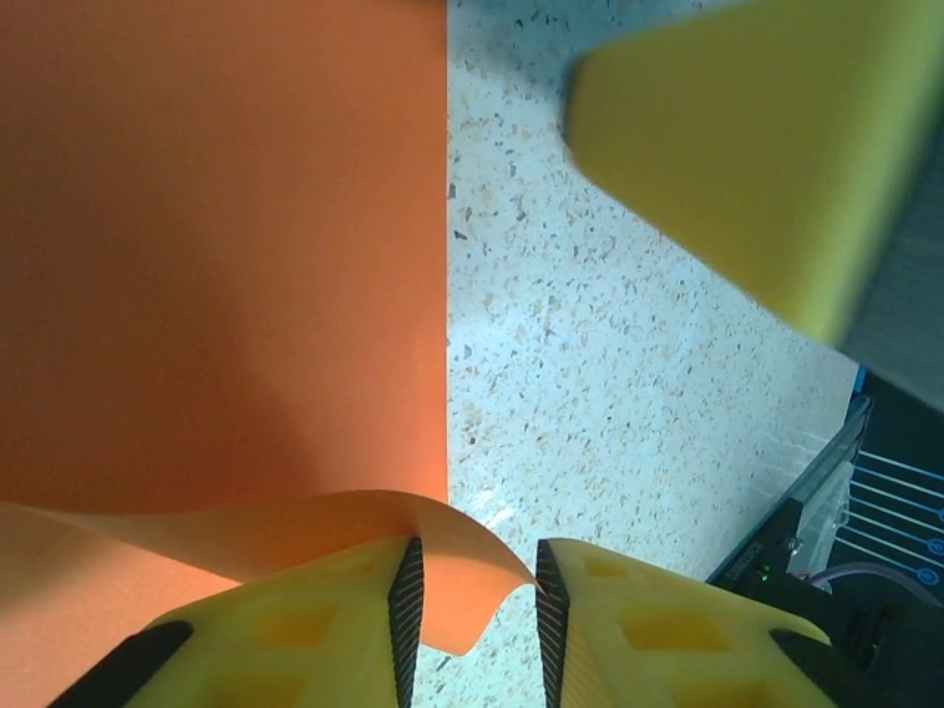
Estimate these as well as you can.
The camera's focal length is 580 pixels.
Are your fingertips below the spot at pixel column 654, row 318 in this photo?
Yes.
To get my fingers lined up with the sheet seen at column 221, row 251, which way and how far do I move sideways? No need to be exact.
Just about 4 cm to the left.
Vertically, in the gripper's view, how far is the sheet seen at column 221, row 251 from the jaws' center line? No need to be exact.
It's 4 cm up.
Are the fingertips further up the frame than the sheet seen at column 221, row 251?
No.
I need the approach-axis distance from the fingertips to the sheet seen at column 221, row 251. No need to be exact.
2 cm ahead.
